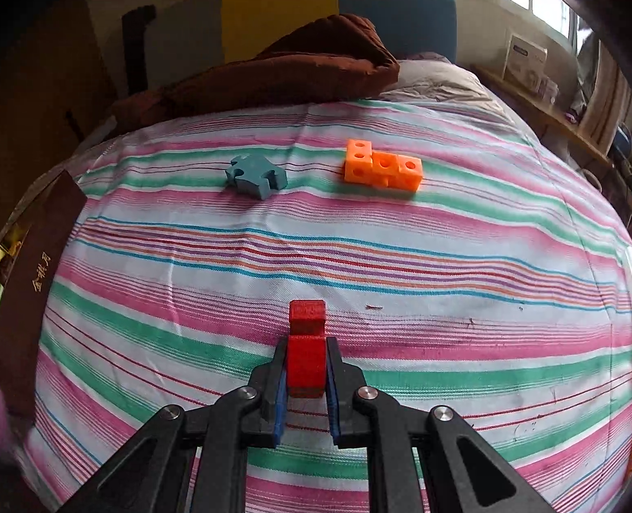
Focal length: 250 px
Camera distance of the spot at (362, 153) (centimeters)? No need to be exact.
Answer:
18 cm
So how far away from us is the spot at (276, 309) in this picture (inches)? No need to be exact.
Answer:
5 in
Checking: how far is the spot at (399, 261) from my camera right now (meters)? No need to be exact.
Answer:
0.15 m
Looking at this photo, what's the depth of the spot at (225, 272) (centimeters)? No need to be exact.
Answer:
15 cm
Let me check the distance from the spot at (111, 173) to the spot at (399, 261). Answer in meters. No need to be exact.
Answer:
0.36 m
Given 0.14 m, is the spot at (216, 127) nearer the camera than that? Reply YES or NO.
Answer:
NO
